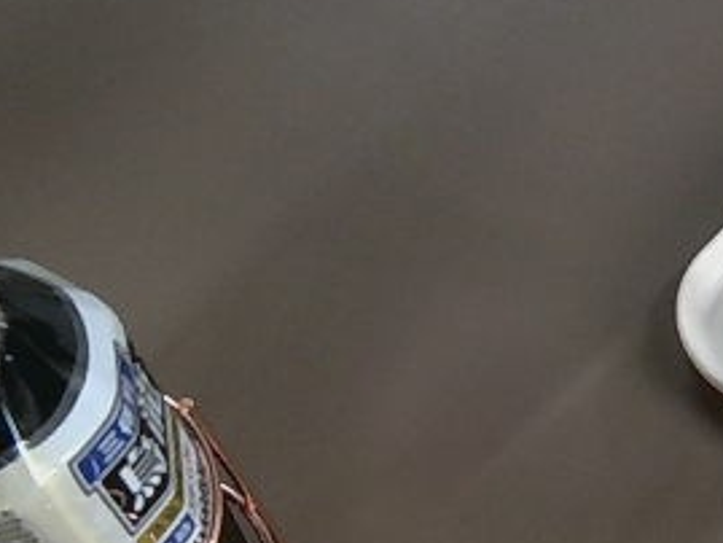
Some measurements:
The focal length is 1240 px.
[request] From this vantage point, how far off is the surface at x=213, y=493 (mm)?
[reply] 275 millimeters
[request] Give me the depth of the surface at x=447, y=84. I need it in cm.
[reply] 48.2 centimeters
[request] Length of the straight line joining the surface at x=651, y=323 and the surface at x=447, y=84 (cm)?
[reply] 13.2 centimeters
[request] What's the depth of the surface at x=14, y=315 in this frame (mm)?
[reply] 235 millimeters
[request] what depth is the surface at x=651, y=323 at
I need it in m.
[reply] 0.406 meters
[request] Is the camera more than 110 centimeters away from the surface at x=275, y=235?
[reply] no
